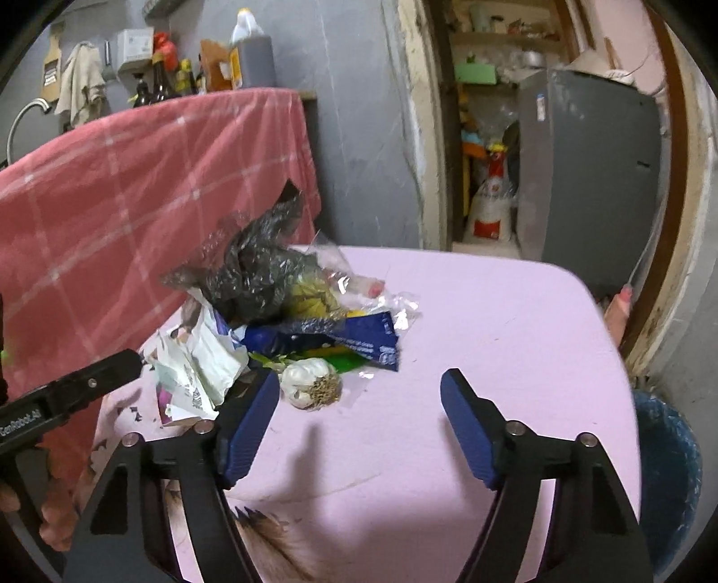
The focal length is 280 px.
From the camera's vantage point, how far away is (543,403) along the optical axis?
5.17 inches

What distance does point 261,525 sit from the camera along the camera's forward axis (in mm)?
96

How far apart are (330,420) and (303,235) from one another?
0.424m

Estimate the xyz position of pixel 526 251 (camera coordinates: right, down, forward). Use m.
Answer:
(0.719, -0.199, 0.997)

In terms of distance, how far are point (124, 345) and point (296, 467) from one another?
25.0 cm

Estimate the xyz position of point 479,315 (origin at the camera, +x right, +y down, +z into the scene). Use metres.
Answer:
(0.100, 0.014, 0.209)

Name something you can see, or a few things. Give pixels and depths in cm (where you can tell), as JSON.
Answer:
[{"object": "dark blue foil packet", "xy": [323, 341], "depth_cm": 18.1}, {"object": "pink floral tablecloth", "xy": [471, 337], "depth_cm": 19.2}, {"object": "crinkled black plastic bag", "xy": [256, 274], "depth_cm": 16.7}, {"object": "blue waste bin", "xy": [664, 471]}, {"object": "whitish garlic bulb", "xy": [310, 381], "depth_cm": 15.9}, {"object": "red checked cloth", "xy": [135, 180], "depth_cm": 20.7}]

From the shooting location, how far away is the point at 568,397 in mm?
128

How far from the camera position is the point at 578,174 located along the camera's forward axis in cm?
58.6

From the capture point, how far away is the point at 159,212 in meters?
0.248

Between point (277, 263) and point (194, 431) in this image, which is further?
point (277, 263)

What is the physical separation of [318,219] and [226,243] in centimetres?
47.7

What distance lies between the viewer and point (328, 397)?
0.163 metres

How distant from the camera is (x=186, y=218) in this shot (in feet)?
0.935

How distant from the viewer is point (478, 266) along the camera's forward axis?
0.889ft

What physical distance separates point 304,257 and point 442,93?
570mm

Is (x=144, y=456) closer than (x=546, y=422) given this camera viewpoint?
Yes

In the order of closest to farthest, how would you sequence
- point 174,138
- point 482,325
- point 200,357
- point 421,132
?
point 200,357
point 482,325
point 174,138
point 421,132
